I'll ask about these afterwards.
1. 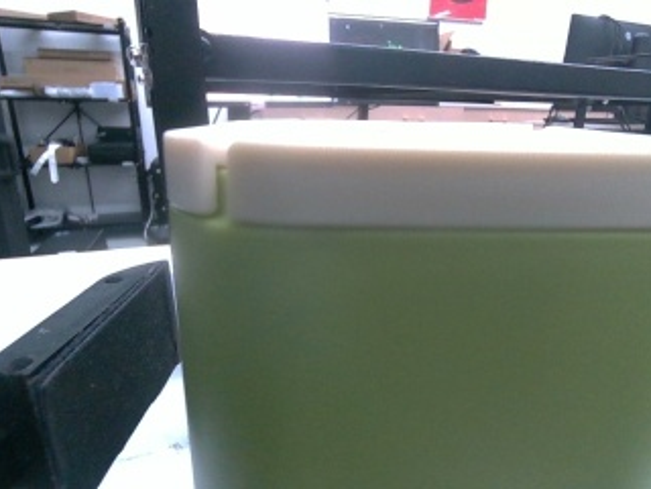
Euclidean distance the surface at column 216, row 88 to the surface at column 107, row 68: 287 cm.
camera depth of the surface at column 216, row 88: 15 cm.
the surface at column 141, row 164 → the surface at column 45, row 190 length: 64 cm.
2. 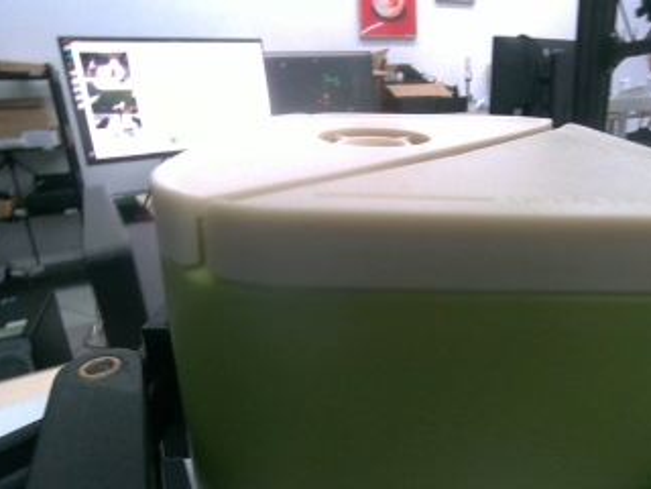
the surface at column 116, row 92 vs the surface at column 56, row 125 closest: The surface at column 116, row 92.
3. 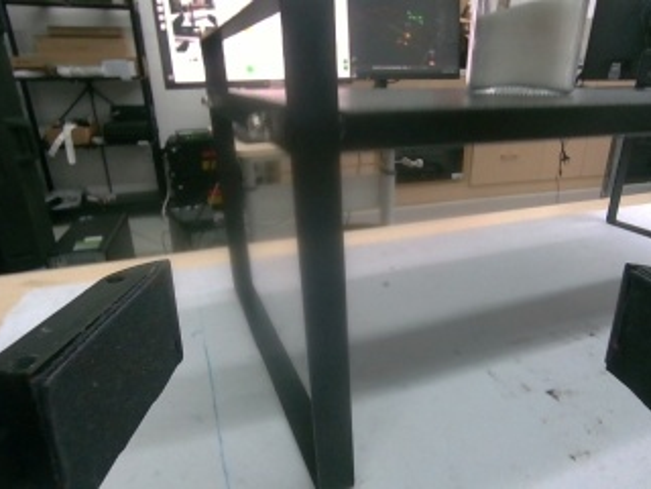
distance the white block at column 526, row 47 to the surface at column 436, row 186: 254 cm.
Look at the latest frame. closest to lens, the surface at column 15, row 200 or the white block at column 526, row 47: The white block at column 526, row 47.
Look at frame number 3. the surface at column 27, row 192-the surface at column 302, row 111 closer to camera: The surface at column 302, row 111.
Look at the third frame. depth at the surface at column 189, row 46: 133 cm.
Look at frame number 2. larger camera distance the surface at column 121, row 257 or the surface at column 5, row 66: The surface at column 5, row 66.
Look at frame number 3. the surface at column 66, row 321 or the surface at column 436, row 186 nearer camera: The surface at column 66, row 321.
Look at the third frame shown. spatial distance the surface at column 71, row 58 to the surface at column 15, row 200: 102 cm.
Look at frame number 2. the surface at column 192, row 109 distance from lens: 145 cm.
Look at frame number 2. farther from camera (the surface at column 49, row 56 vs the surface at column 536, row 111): The surface at column 49, row 56.
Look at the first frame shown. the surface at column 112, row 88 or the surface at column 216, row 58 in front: The surface at column 216, row 58.
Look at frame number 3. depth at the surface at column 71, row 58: 248 cm.
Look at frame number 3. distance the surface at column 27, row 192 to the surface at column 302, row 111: 225 cm.
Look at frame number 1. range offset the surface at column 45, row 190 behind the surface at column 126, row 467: 266 cm.
